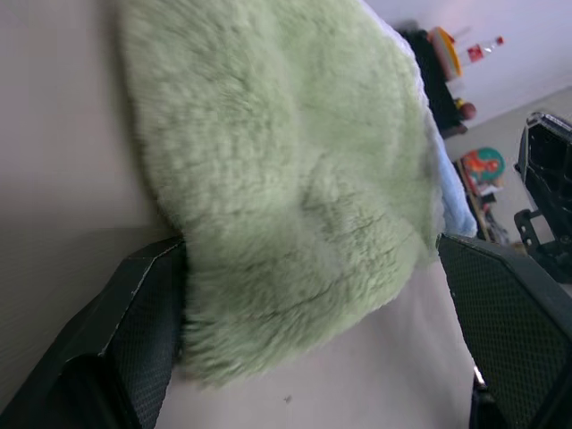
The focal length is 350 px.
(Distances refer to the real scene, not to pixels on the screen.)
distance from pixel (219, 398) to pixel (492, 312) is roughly 6.4 centimetres
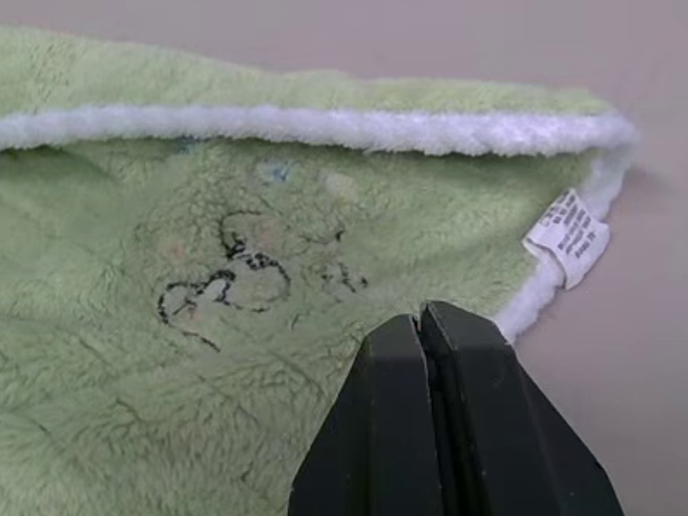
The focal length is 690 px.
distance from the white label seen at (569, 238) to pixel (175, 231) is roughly 9.1 centimetres
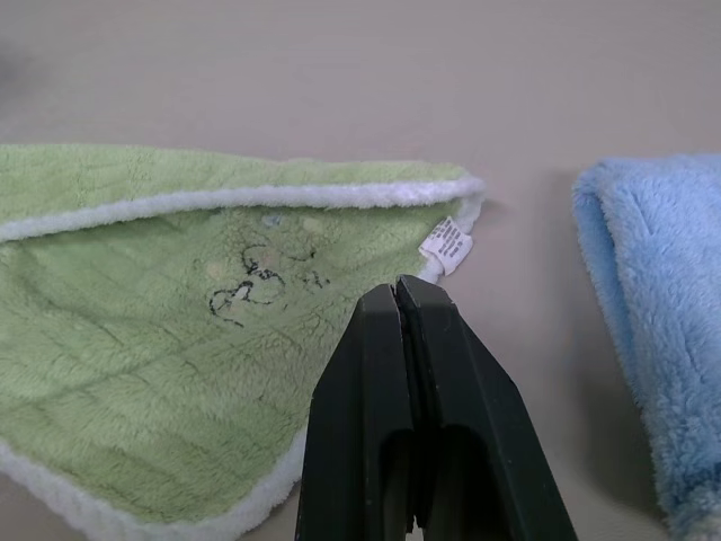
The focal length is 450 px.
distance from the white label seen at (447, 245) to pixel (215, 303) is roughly 9.5 centimetres
